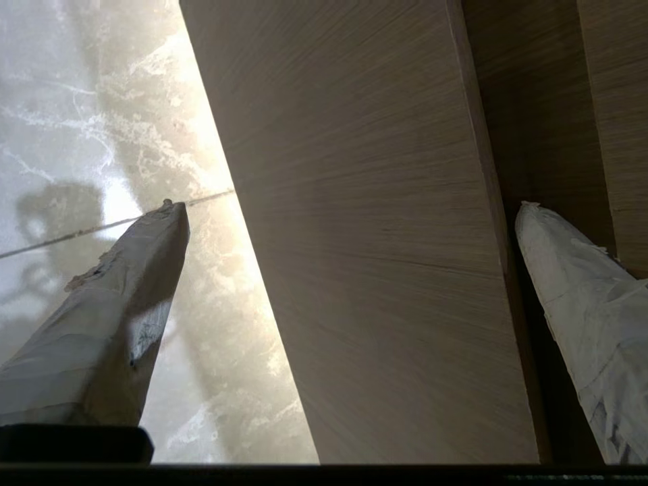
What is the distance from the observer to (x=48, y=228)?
487 mm

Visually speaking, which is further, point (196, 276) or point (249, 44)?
point (196, 276)

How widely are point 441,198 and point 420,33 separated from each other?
0.05 meters

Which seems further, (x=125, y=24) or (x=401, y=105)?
(x=125, y=24)

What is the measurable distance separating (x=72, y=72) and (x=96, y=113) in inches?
1.94

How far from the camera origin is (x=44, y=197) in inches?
19.08

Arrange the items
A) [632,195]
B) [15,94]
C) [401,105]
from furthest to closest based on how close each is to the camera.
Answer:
[15,94], [401,105], [632,195]

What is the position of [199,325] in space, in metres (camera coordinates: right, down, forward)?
(-0.162, 0.107, 0.562)

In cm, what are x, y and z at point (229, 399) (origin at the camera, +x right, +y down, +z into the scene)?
(-12.7, 20.9, 58.2)

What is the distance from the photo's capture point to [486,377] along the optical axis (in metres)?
0.14

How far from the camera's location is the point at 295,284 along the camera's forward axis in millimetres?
283

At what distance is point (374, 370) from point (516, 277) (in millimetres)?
112

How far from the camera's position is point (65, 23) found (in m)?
0.49

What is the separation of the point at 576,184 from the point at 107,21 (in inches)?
21.95

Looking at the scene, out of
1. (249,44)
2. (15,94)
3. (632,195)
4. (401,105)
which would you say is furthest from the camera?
(15,94)

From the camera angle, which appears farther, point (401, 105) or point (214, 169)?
point (214, 169)

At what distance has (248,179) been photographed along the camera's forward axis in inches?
11.91

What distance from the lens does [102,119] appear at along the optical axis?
19.93 inches

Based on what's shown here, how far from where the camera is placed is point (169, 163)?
53.9 centimetres

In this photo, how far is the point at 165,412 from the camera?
0.55 meters

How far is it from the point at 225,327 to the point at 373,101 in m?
0.47

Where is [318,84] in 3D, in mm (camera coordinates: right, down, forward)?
(-2, -66, 183)

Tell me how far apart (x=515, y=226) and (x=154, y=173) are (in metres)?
0.49
